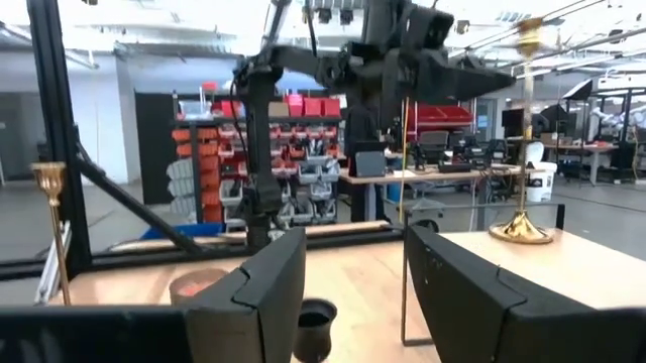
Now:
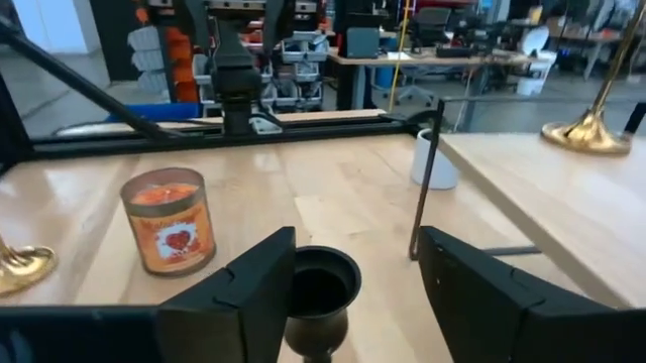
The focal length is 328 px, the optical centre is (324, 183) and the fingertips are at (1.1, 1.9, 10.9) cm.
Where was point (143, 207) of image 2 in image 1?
[187, 297]
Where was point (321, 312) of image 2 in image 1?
[313, 325]
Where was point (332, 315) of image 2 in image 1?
[320, 327]
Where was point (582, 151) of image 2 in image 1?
[519, 242]
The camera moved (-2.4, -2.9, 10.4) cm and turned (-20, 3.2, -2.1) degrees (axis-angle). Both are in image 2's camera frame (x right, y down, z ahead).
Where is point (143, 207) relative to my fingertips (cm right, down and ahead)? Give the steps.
Match in image 1: (187, 297)
Lens distortion: small, but there's too little parallax to triangulate reliably
Depth by eye: about 28.8 cm
Right of the camera = (x - centre x) * depth / focal length = (143 - 324) * 28.8 / 328 = -15.9 cm
Down from the camera = (y - centre y) * depth / focal length = (207 - 183) * 28.8 / 328 = 2.1 cm
Offset = (right, down, depth) - fingertips = (-15.9, 2.1, 28.8) - (1.1, 1.9, 10.9) = (-17.0, 0.2, 17.9) cm
Between the fingers? no
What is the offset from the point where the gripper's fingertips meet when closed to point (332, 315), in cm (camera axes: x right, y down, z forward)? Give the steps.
Match in image 1: (320, 327)
Lens distortion: small
With the camera's turn undone = (320, 327) rotated by (20, -3.2, 2.1) degrees = (300, 204)
Parallax in y = 204 - 315 = -111 px
Pixels from centre = 204 - 183 = 21 px
Depth = (focal length * move down - pixels from centre * move ahead) / parallax = (328 * (-2.9) - 21 * 10.4) / (-111) = (-951.2 - 218.4) / (-111) = -1169.6 / (-111) = 10.5 cm
Right of the camera = (x - centre x) * depth / focal length = (332 - 324) * 10.5 / 328 = 0.3 cm
Down from the camera = (y - centre y) * depth / focal length = (315 - 183) * 10.5 / 328 = 4.2 cm
Offset = (right, down, depth) - fingertips = (0.3, 4.2, 10.5) - (1.1, 1.9, 10.9) = (-0.8, 2.3, -0.4) cm
Between the fingers? no
